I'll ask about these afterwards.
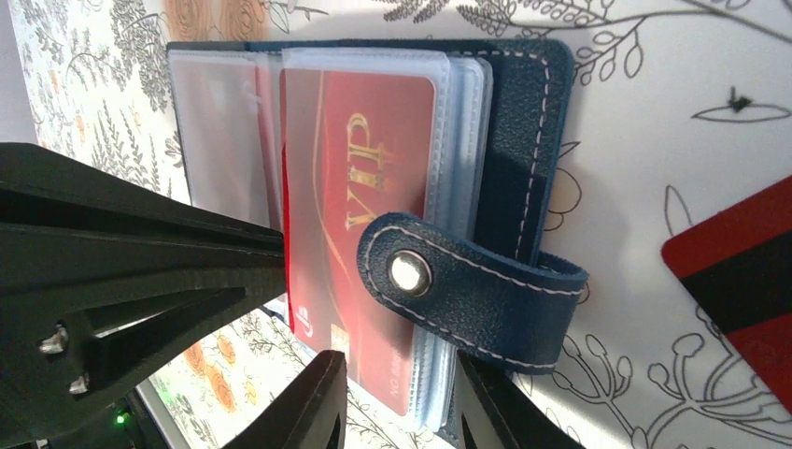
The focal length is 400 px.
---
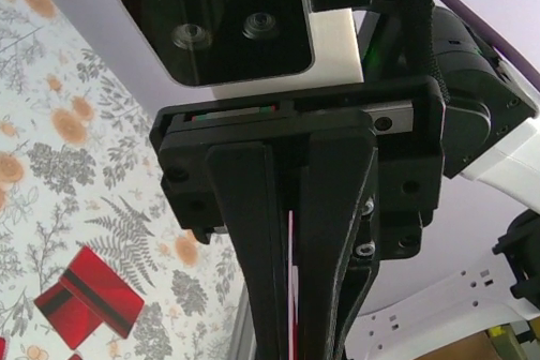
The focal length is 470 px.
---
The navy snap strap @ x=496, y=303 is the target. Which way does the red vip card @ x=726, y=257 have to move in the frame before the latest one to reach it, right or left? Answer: left
